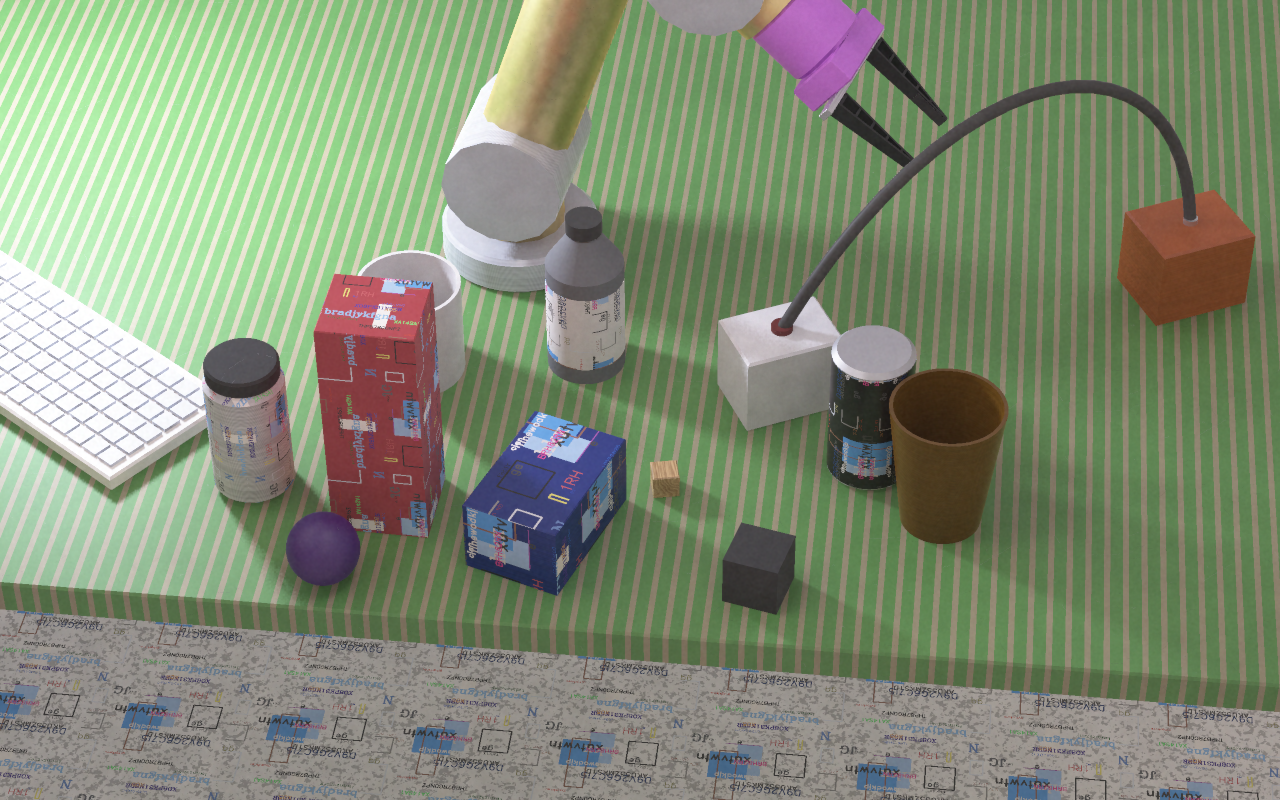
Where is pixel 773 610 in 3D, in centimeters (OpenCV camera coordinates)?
(10.1, 16.0, 234.0)

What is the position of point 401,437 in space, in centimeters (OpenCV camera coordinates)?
(-18.1, 2.8, 234.1)

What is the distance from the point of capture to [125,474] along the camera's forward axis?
8.049 feet

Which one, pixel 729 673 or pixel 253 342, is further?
pixel 729 673

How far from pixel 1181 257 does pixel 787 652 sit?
514 millimetres

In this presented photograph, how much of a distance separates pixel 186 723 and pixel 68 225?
0.969m

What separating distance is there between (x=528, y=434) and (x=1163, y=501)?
504mm

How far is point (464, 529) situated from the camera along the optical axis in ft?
7.738

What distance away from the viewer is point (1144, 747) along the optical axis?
3.491m

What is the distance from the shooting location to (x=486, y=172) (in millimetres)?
2569

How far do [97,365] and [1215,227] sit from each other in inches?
36.85

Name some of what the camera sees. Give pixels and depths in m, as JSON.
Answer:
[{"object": "box", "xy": [381, 403], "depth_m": 2.322}, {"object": "cup", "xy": [945, 450], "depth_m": 2.318}]

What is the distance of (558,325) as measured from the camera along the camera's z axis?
2516 mm

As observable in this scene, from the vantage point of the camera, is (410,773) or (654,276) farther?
(410,773)

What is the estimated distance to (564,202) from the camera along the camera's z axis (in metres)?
2.659

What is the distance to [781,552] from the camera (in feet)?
7.645

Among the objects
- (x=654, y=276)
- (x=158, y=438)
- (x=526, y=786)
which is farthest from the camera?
(x=526, y=786)

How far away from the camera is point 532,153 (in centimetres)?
255.0
